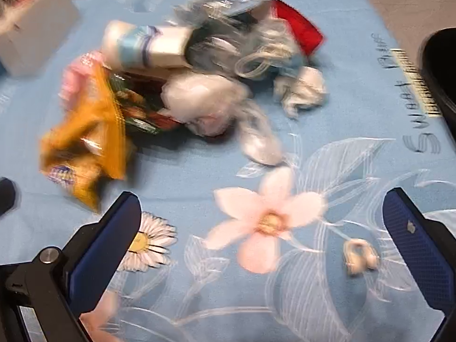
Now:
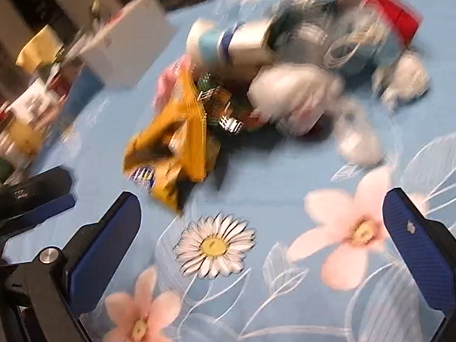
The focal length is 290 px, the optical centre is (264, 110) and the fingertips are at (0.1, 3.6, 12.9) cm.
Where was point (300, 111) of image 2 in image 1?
[210, 116]
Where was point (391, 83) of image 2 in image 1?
[293, 91]
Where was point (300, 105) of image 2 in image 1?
[211, 110]
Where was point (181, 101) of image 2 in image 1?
[100, 102]
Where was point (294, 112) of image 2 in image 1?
[204, 116]
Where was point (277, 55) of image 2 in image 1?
[190, 61]
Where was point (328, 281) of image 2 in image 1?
[245, 267]
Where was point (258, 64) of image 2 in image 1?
[170, 67]
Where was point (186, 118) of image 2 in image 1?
[104, 118]
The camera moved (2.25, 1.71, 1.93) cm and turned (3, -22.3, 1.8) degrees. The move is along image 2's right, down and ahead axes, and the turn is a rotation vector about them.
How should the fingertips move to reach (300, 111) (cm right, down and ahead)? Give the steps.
Match in image 1: (210, 116)
Lens distortion: small
With the camera's turn undone = (210, 116) rotated by (-3, 22.3, -1.8) degrees = (325, 131)
Parallax in x = 325 - 300 = 25 px
Pixels from centre = 325 - 264 = 61 px
Depth = (focal length · move right - pixels from centre · move ahead) / parallax = (290 · 2.25 - 61 · 1.93) / 25 = (652.5 - 117.73) / 25 = 534.77 / 25 = 21.4 cm
Right of the camera = (x - centre x) · depth / focal length = (300 - 264) · 21.4 / 290 = 2.7 cm
Down from the camera = (y - centre y) · depth / focal length = (111 - 110) · 21.4 / 290 = 0.1 cm
From the fingertips = (right, down, depth) - fingertips = (2.7, 0.1, 21.4) - (0.1, 3.6, 12.9) = (2.6, -3.5, 8.5) cm
Between the fingers? no
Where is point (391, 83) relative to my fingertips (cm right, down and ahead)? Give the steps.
Match in image 1: (293, 91)
Lens distortion: too large to triangulate
Estimated depth ≈ 22.2 cm
Right of the camera ≈ 10.5 cm
Down from the camera ≈ -2.2 cm
From the fingertips = (right, down, depth) - fingertips = (10.5, -2.2, 22.2) - (0.1, 3.6, 12.9) = (10.4, -5.8, 9.3) cm
Between the fingers? no
